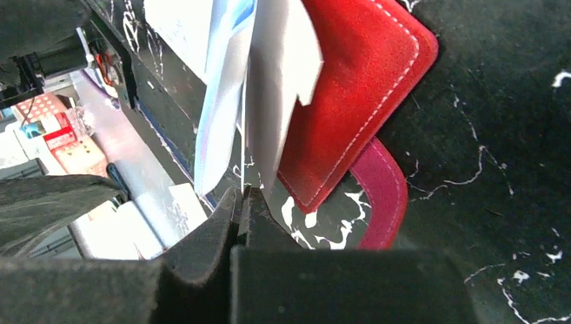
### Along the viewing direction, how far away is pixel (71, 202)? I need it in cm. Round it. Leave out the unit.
10

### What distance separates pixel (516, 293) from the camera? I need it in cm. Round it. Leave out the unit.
11

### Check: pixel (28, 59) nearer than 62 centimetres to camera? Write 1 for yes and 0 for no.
1

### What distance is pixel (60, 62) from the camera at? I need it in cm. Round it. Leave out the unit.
36

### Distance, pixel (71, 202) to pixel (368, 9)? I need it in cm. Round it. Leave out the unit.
10

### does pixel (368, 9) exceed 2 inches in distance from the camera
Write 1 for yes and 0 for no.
1

